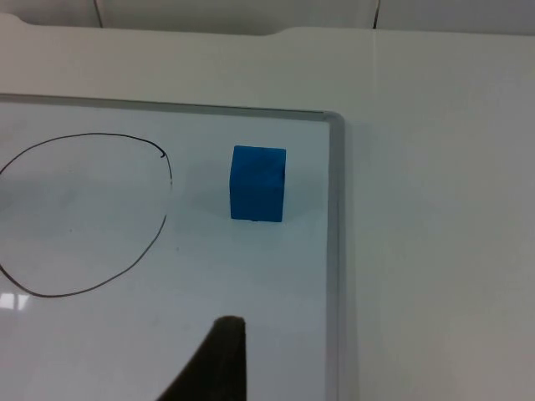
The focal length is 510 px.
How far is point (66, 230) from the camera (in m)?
0.470
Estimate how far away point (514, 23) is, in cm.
71.0
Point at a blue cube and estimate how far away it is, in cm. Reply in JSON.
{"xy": [259, 167], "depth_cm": 45.5}
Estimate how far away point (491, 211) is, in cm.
49.2
